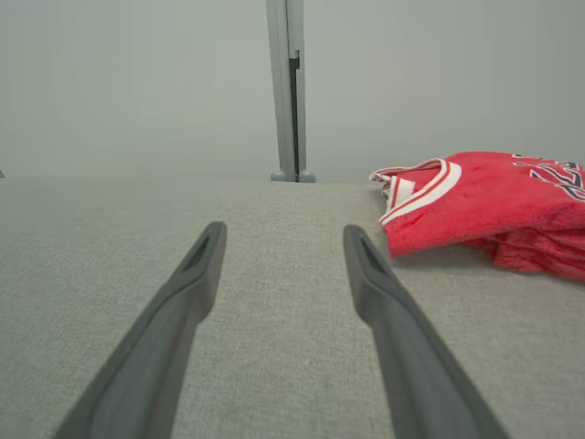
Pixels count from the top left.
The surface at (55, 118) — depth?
Estimated at 774 millimeters.

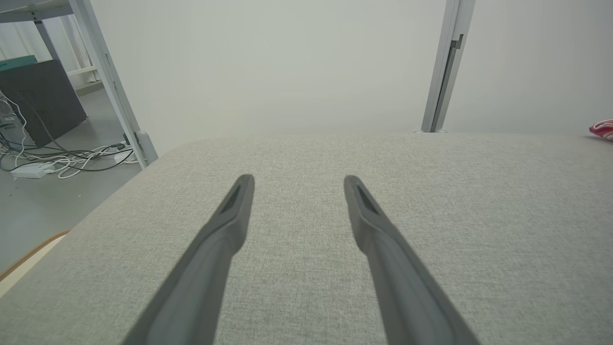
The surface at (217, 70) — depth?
Estimated at 721 millimeters.

